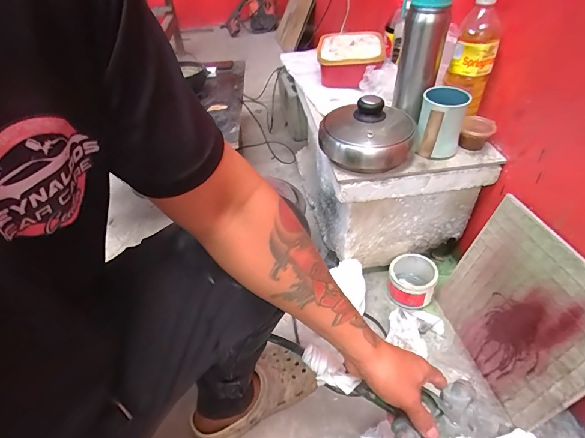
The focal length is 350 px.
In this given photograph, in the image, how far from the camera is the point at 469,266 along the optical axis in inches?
28.69

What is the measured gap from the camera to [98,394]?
12.37 inches

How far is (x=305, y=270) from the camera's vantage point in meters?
0.35

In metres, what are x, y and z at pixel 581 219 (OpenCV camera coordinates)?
(0.503, 0.001, 0.615)

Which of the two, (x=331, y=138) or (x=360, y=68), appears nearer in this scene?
(x=331, y=138)

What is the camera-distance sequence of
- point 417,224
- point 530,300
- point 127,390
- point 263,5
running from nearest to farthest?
point 127,390 < point 530,300 < point 417,224 < point 263,5

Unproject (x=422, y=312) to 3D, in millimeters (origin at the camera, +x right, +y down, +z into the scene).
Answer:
(293, 212, 797)

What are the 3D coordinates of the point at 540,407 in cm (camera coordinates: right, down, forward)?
(40.2, 30.7, 57.4)

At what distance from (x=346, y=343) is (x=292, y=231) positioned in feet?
0.46

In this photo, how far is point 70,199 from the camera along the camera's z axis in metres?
0.23

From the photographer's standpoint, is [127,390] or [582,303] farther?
[582,303]

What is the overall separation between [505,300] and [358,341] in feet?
1.38

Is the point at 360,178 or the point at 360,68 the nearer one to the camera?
the point at 360,178

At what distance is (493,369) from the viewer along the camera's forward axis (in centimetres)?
66.5

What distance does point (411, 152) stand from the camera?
65.9cm

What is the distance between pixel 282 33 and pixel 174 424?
93.05 inches

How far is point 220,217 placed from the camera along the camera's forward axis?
31.2cm

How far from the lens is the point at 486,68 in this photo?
0.65 meters

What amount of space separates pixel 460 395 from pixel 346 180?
1.228 ft

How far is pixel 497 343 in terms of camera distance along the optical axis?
0.66 m

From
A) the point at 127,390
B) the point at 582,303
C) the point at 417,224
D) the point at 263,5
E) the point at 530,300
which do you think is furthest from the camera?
the point at 263,5

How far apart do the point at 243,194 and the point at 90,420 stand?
23.4 cm

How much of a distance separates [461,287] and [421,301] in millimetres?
87
